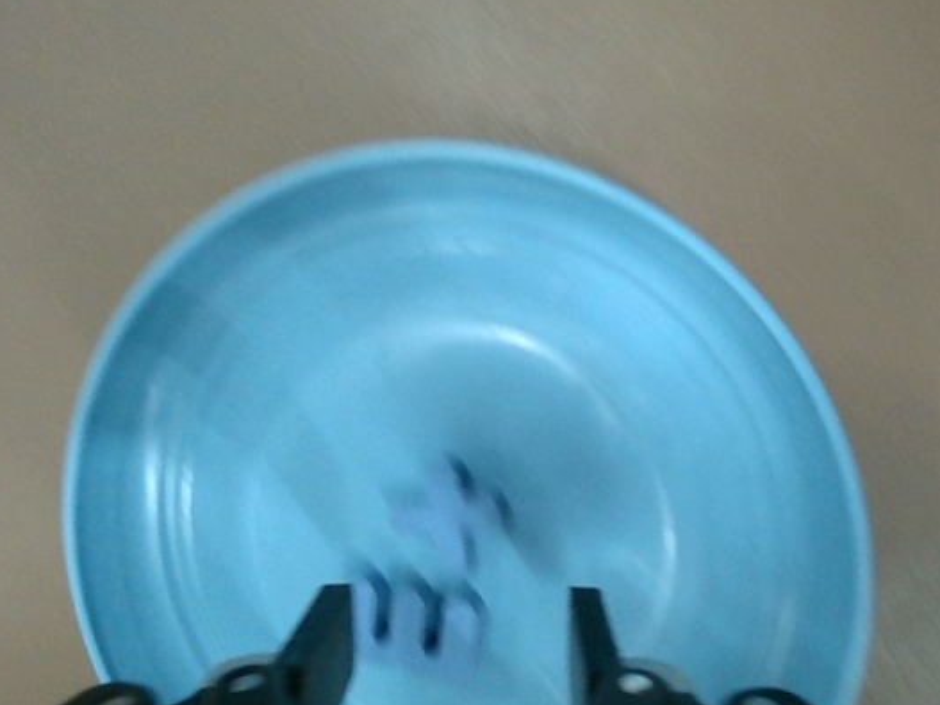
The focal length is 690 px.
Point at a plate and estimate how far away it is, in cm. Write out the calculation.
Pixel: (710, 361)
Endpoints: (65, 473), (857, 473)
Size in the image = 857 − 65 = 792 px
Physical size ≈ 19.4 cm
Distance from the camera = focal length × physical size / size in the image = 690 × 19.4 / 792 = 16.9 cm
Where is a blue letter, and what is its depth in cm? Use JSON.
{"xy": [452, 536], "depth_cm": 18.4}
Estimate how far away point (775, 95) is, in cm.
16.3
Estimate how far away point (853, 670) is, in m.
0.152
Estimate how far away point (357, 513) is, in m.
0.190
